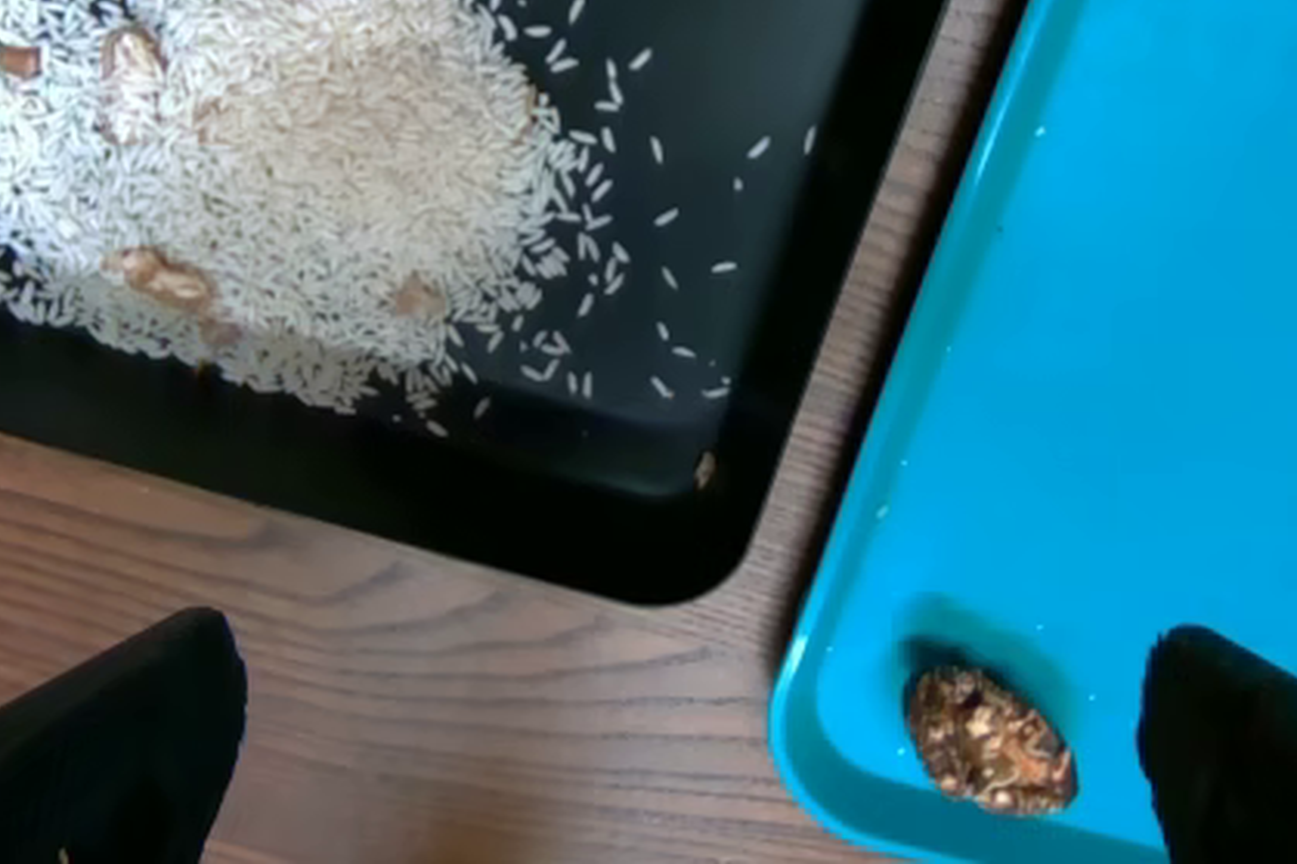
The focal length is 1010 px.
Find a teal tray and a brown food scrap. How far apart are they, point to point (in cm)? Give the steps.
Teal tray: pixel (1283, 413), depth ≈ 27.4 cm
Brown food scrap: pixel (992, 750), depth ≈ 27.6 cm
Difference across the image ≈ 12.3 cm
Depth difference = 27.6 - 27.4 = 0.2 cm
Distance = √(difference across the image² + depth difference²) = √(12.3² + 0.2²) = 12.3 cm
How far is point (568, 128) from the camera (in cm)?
25.1
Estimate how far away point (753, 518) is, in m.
0.247
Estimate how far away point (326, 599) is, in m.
0.298
